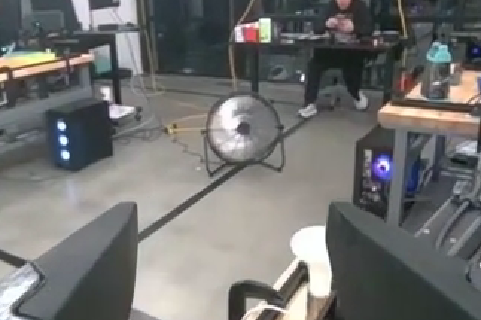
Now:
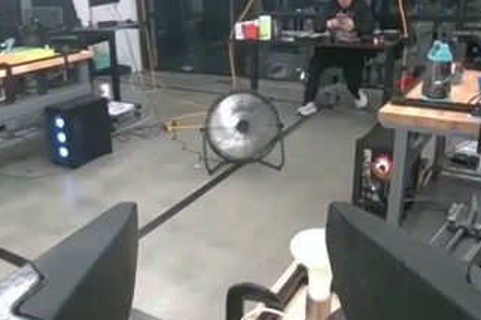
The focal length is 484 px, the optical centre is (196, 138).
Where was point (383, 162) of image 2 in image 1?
[383, 163]
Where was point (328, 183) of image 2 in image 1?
[328, 184]
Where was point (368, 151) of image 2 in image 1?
[368, 151]
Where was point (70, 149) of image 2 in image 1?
[72, 152]
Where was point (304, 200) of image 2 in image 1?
[305, 201]
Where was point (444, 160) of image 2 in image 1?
[444, 160]
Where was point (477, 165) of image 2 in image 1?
[476, 165]
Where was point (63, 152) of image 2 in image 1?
[64, 155]
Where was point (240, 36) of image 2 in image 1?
[240, 39]
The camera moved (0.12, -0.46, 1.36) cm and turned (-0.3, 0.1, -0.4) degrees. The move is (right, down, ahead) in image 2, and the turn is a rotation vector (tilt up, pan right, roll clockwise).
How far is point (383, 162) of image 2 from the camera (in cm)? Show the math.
Match in image 1: (383, 163)
Lens distortion: small
Corrected for the turn = (383, 163) rotated by (0.3, -0.1, 0.4) degrees = (382, 162)
Parallax in x = 382 − 383 = -1 px, too small to triangulate
Depth by eye ≈ 261.7 cm
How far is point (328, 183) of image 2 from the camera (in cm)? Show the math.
Match in image 1: (328, 184)
Lens distortion: small
Corrected for the turn = (328, 184) rotated by (0.3, -0.1, 0.4) degrees = (327, 182)
Parallax in x = 327 − 328 = -1 px, too small to triangulate
Depth by eye ≈ 334.0 cm
